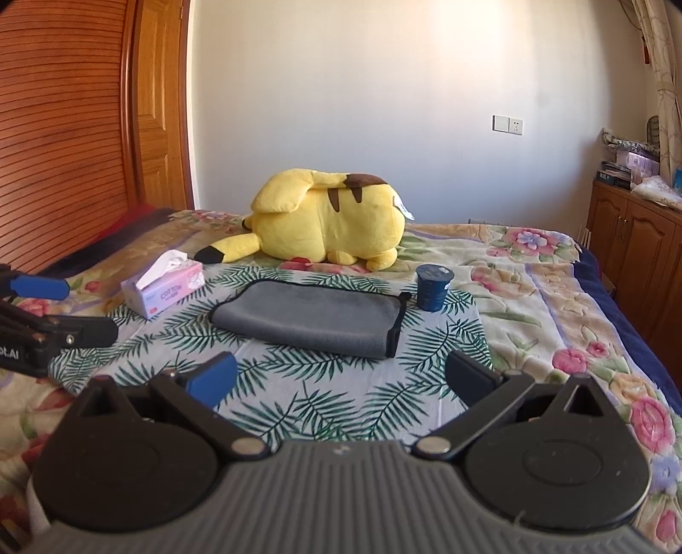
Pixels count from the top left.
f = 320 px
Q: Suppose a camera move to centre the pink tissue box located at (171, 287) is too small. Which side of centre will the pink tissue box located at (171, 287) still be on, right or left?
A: Left.
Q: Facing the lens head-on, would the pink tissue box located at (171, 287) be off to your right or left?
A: Right.
